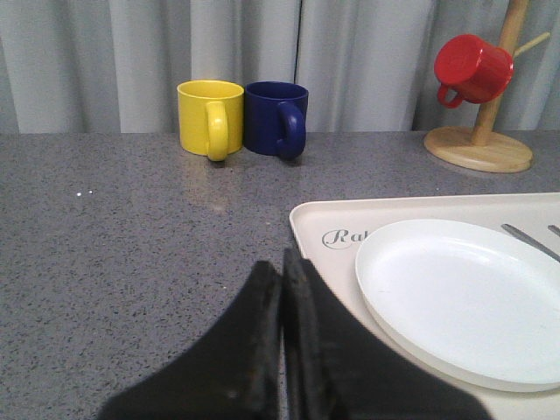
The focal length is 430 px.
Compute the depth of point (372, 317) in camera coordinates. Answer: approximately 332 mm
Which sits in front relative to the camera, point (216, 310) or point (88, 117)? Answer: point (216, 310)
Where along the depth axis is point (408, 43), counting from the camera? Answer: approximately 635 mm
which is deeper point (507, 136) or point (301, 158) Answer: point (507, 136)
